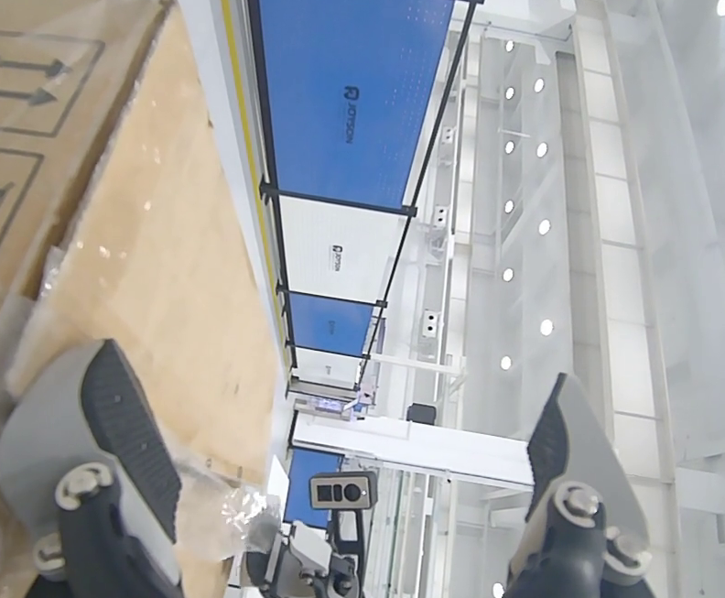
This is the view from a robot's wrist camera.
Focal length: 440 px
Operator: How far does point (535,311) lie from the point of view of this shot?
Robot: 6.26 m
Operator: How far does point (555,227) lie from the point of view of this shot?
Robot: 6.25 m
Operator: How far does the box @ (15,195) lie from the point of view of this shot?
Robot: 0.09 m
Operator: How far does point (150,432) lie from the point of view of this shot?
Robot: 0.09 m
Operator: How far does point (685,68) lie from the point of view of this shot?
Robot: 5.06 m
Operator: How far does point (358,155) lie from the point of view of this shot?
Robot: 2.92 m
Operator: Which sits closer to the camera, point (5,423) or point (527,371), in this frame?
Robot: point (5,423)
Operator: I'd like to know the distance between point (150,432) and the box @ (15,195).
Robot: 0.06 m
